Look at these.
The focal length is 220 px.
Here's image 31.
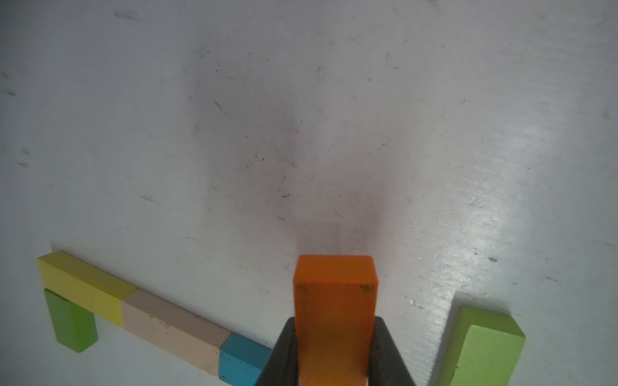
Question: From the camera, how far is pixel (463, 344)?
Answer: 0.102 m

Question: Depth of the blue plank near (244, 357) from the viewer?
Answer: 0.143 m

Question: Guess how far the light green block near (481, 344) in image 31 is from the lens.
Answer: 0.099 m

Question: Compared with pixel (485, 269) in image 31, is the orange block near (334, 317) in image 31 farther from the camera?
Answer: no

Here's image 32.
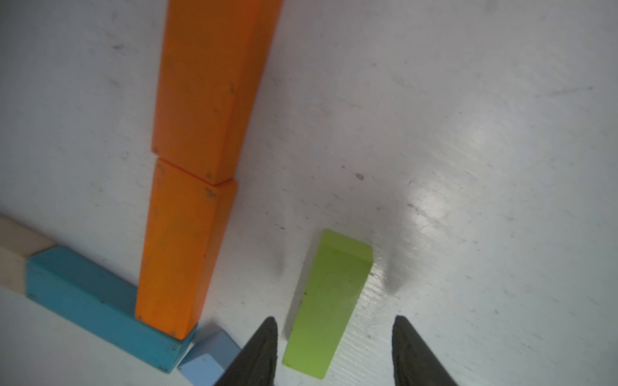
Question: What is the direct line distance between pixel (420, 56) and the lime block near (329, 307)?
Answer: 0.096 m

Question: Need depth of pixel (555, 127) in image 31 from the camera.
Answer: 0.080 m

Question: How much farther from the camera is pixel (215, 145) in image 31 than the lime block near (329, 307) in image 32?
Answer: 0.023 m

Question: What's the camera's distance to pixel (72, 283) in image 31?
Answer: 0.166 m

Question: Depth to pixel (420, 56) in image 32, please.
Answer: 0.071 m

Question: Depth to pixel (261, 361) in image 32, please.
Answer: 0.071 m

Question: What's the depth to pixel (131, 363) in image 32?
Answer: 0.146 m

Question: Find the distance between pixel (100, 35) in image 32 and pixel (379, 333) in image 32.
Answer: 0.168 m

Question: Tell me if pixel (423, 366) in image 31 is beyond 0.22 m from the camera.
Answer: no

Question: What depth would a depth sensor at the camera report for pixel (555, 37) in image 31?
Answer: 0.073 m

